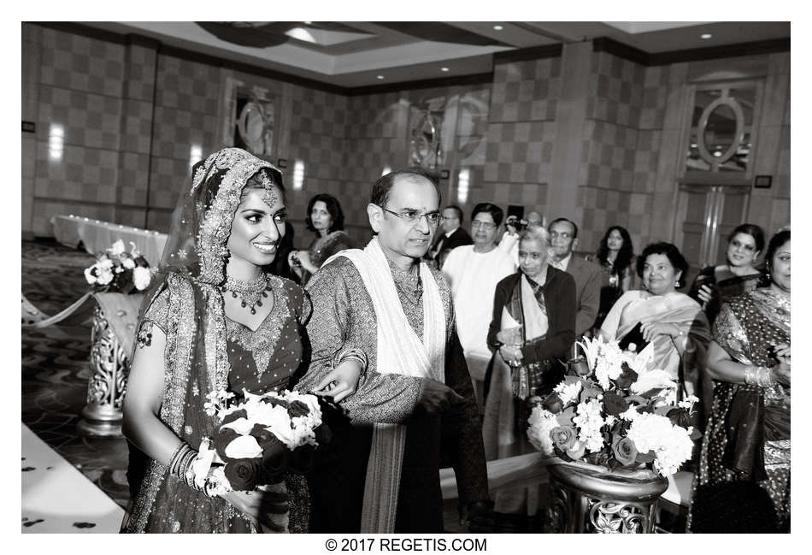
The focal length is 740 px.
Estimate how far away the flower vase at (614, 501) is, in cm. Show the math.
Edge pixels: (548, 484), (668, 487)
Physical size: about 34.3 cm
Size in pixels = sqrt((668 - 548)^2 + (487 - 484)^2) = 120 px
Depth = focal length * physical size / size in pixels = 740 * 34.3 / 120 = 211.5 cm
